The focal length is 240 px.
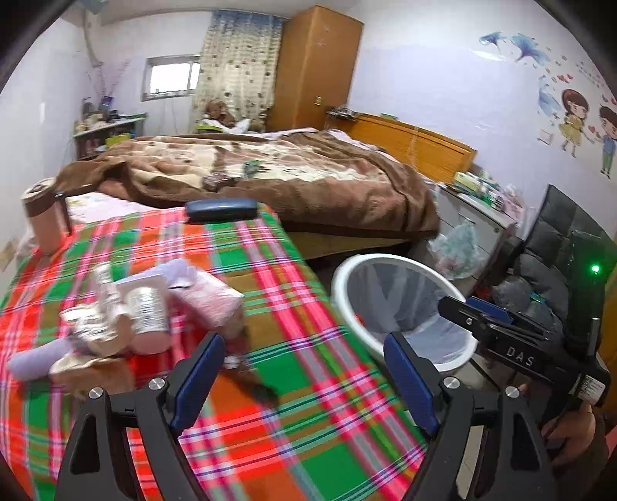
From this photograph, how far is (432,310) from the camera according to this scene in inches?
15.64

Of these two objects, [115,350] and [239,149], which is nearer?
[115,350]

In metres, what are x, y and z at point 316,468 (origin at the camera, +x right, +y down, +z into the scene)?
(0.008, 0.158, 0.140)

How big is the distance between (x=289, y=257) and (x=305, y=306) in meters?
0.098

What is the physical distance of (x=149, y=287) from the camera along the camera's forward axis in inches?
7.70

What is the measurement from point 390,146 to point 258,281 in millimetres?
1646

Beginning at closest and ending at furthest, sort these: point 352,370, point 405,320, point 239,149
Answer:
1. point 352,370
2. point 405,320
3. point 239,149

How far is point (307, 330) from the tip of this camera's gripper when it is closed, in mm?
129

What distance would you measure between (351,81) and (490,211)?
6.221ft

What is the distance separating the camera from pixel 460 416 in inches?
2.08

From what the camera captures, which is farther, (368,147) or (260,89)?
(260,89)

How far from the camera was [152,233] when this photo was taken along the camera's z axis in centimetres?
34.9

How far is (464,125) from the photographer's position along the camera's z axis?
1.030m

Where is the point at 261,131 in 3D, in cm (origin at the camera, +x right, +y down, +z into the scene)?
(-51.2, -160.5, 236.6)

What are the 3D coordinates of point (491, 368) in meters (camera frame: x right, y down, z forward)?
(0.863, 0.455, 0.777)

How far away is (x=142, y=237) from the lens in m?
0.334

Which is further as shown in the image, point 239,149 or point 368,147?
point 368,147

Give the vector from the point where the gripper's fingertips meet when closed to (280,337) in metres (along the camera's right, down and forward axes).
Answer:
(-0.026, 0.036, 0.112)

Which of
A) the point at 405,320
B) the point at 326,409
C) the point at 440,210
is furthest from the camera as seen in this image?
the point at 440,210

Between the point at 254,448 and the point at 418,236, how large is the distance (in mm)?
1071

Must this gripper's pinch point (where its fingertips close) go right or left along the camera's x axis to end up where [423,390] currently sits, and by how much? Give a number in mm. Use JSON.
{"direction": "right", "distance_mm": 43}

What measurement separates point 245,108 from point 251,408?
2.813 metres

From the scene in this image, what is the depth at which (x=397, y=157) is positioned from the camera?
145.0 centimetres

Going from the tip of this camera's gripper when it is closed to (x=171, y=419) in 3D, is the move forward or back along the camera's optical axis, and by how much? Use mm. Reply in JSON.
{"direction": "back", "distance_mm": 74}

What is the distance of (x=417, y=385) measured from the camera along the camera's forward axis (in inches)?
2.96

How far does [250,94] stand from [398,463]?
2.922m

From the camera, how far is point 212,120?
1.983 m
